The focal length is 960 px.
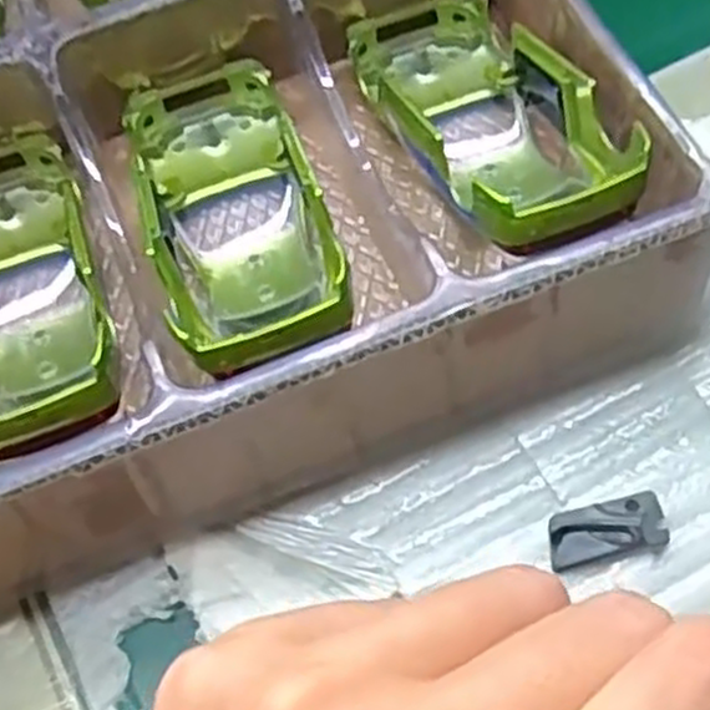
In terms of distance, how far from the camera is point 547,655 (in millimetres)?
115

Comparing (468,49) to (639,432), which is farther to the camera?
(468,49)

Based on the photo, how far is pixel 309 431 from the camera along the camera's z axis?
10.52 inches

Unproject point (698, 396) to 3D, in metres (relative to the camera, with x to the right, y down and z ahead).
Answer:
(0.105, 0.013, 0.288)

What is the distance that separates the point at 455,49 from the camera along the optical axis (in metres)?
0.365

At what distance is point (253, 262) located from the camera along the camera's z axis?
1.056ft

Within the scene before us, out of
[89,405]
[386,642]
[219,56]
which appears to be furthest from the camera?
[219,56]

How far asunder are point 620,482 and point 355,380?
0.085 metres

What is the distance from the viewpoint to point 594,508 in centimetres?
26.9

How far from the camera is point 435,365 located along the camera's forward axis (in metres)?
0.264

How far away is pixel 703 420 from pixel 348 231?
132 millimetres

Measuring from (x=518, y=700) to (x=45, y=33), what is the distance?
286mm

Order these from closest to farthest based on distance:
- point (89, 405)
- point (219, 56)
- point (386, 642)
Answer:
point (386, 642)
point (89, 405)
point (219, 56)

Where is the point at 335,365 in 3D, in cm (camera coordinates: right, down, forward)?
(-0.5, 0.3, 25.2)

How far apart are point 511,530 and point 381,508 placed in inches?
1.51

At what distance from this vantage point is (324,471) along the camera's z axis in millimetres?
284

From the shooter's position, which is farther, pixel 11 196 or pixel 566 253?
pixel 11 196

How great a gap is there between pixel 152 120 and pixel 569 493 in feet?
0.637

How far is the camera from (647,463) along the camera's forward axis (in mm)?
277

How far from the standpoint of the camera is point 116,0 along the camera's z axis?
342 mm

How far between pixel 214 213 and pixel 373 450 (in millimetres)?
108

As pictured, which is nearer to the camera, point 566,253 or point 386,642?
point 386,642

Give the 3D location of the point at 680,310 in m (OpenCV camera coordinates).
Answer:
(0.102, -0.013, 0.297)
